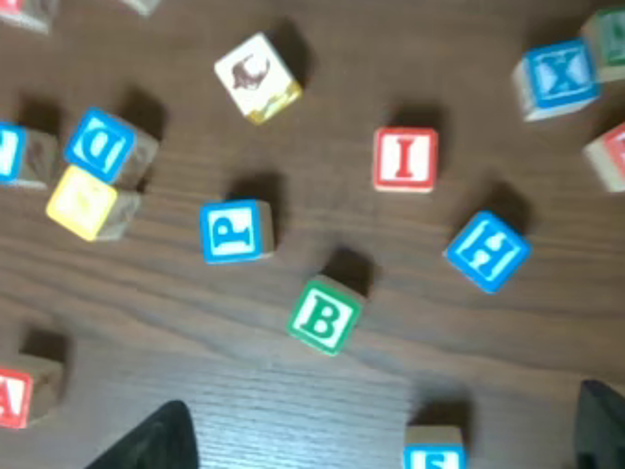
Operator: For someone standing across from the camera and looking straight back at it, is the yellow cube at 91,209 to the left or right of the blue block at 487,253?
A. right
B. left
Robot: A.
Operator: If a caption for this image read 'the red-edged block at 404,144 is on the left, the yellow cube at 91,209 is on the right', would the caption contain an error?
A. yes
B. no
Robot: A.
